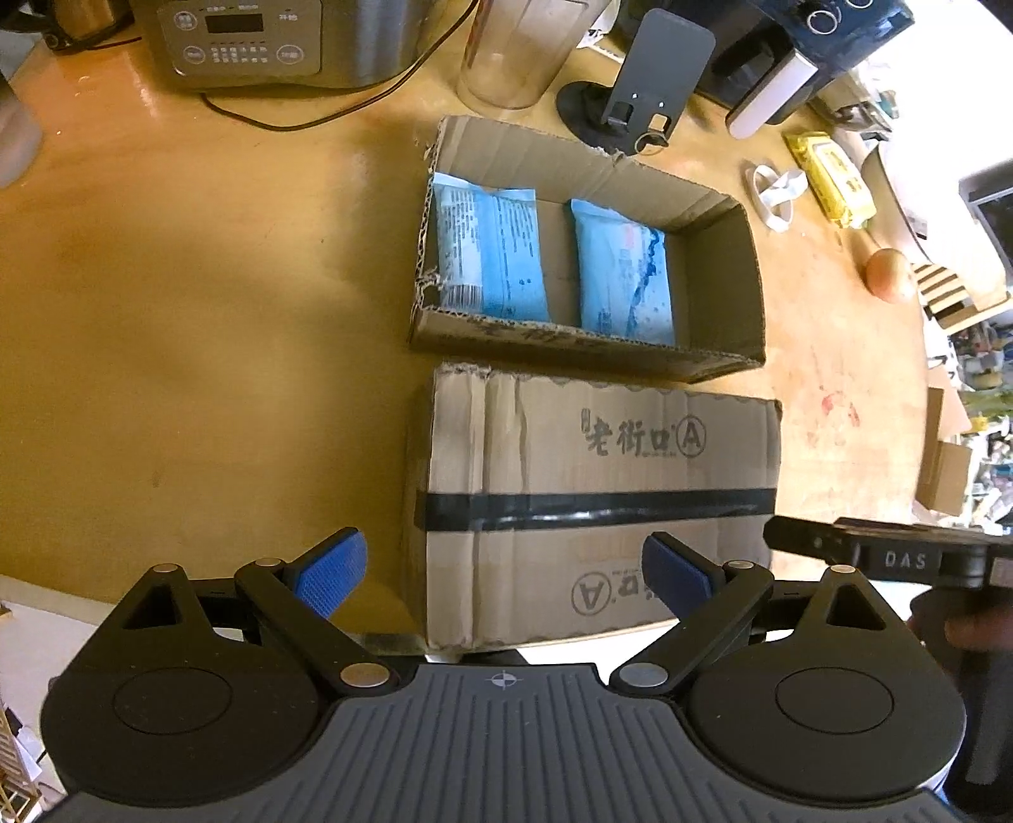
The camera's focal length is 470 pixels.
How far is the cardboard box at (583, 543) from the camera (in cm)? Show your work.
True span ~ 12.7 cm
Endpoints: (574, 636), (601, 383)
Span in the image = sqrt((601 - 574)**2 + (636 - 383)**2) = 254 px
Distance = focal length * true span / span in the image = 470 * 12.7 / 254 = 23.5 cm
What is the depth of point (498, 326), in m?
0.23
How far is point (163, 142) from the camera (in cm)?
23.9
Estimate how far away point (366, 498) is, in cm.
27.6
